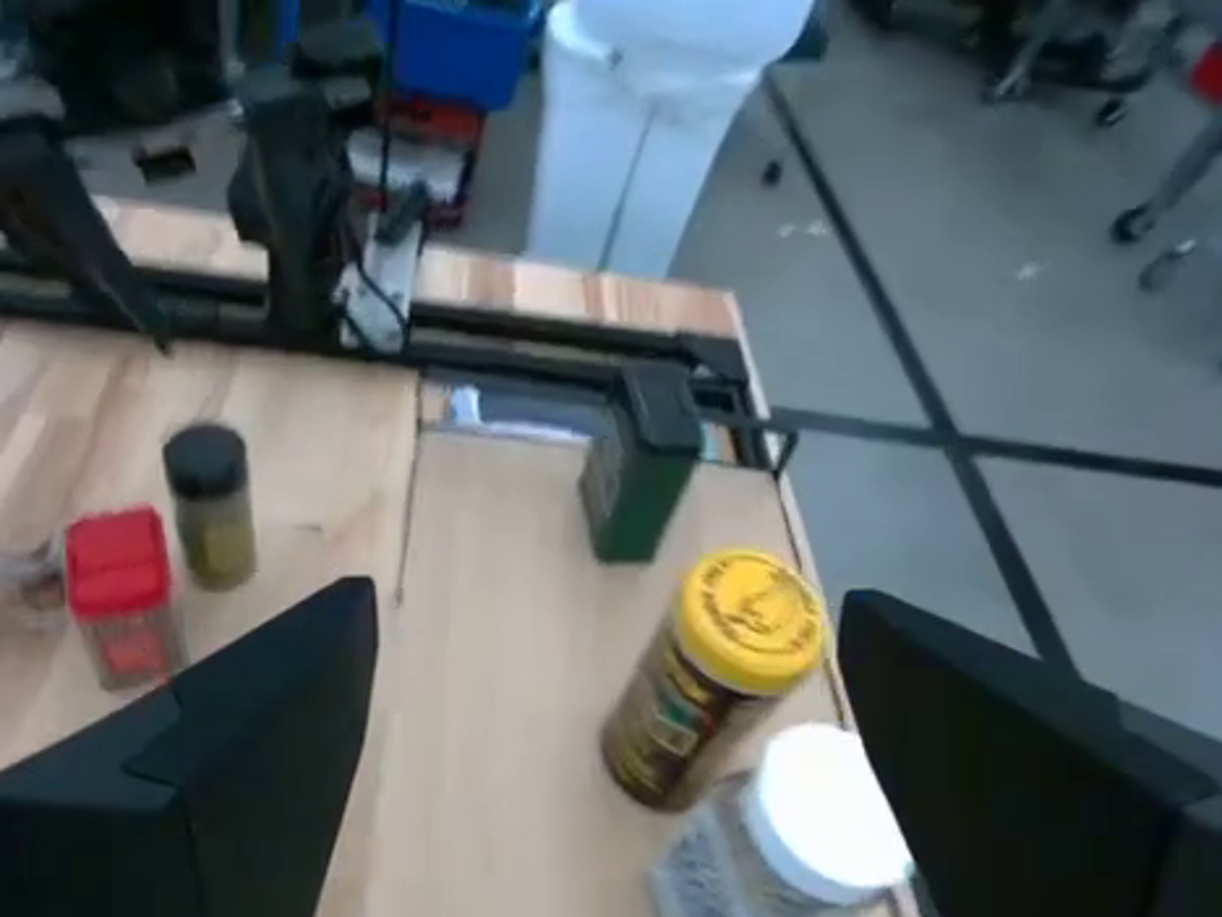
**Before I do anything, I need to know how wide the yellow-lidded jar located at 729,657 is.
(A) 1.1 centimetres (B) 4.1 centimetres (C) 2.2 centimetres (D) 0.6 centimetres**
(B) 4.1 centimetres

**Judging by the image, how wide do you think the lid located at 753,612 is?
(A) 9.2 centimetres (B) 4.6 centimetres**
(B) 4.6 centimetres

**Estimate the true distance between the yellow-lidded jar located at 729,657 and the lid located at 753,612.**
1.8 centimetres

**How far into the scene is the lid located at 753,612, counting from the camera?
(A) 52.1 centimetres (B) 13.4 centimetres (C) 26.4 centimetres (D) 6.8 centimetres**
(C) 26.4 centimetres

